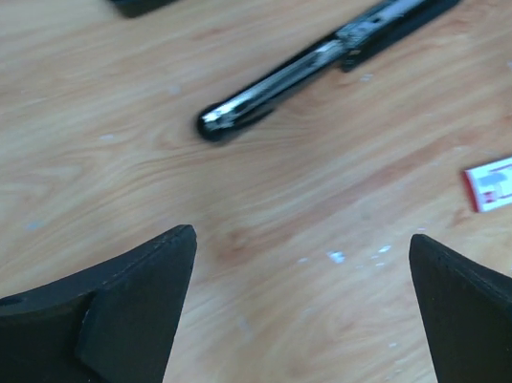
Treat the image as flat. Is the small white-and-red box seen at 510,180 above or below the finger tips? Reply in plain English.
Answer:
In the image, the small white-and-red box seen at 510,180 is above the finger tips.
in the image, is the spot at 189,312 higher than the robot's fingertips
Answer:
No.
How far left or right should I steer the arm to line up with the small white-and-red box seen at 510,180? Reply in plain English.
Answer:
Probably 18.2 cm right.
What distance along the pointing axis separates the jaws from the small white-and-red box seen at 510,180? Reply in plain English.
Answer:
About 14.3 cm, forward only.
